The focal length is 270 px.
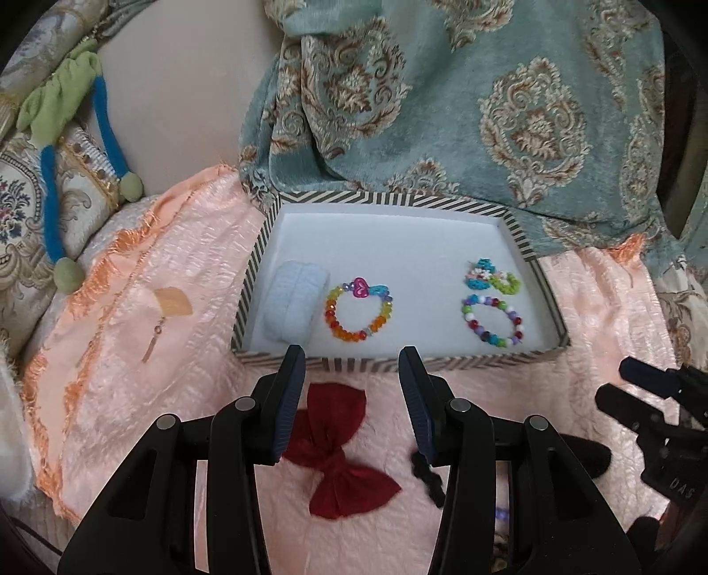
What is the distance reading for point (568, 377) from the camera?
21.6 centimetres

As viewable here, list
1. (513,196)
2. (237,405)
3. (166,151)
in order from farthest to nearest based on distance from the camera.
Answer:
(166,151)
(513,196)
(237,405)

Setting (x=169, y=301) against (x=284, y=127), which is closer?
(x=169, y=301)

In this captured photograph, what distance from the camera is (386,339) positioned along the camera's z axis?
0.253m

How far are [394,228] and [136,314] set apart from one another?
35.4 cm

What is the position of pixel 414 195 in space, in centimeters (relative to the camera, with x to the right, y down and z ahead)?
(8.5, -12.5, 34.2)

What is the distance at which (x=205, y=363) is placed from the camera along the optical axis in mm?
208

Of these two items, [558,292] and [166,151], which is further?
[166,151]

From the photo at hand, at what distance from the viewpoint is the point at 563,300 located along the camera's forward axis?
0.874 feet

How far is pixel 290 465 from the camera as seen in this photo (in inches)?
6.94

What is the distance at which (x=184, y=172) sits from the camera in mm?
482

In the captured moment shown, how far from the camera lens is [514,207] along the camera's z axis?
37.1cm

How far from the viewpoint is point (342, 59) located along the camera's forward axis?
28.6cm

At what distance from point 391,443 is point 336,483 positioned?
57mm

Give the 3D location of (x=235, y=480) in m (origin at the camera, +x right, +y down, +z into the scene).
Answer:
(-0.026, 0.044, 0.047)

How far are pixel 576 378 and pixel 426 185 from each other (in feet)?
1.078

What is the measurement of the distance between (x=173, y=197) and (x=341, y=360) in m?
0.443

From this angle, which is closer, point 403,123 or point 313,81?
point 313,81

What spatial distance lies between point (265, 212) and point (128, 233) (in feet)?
0.817

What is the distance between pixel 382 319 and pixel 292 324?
8.9 cm

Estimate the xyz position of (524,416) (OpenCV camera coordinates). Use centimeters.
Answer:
(16.4, 12.0, 19.9)

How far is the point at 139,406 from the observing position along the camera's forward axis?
0.190 meters

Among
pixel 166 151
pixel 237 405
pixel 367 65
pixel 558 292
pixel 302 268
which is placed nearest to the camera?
pixel 237 405
